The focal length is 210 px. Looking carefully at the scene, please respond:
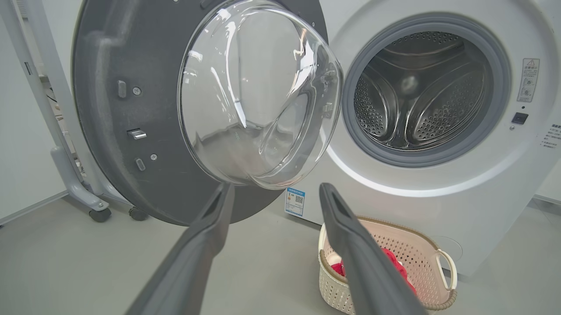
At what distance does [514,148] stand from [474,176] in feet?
0.308

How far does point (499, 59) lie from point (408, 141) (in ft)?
0.794

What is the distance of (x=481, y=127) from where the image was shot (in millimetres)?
438

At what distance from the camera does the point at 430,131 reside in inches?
20.81

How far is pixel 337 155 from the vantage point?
60.9 cm

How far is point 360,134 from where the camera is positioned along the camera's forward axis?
56.8 cm

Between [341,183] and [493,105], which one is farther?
[341,183]

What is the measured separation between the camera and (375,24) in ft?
1.478

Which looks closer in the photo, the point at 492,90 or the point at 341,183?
the point at 492,90

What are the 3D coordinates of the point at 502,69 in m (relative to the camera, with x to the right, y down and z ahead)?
(0.428, -0.194, 0.388)

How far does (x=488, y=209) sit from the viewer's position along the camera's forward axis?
0.481 metres

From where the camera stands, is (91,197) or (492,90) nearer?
(492,90)

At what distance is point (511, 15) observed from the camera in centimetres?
34.8

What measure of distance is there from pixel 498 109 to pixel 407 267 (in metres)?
0.408

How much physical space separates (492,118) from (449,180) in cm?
16.2

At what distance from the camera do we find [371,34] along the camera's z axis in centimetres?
46.2

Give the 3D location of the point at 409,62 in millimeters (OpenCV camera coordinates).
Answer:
(310, -259, 507)

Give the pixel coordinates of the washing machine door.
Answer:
[206,109]
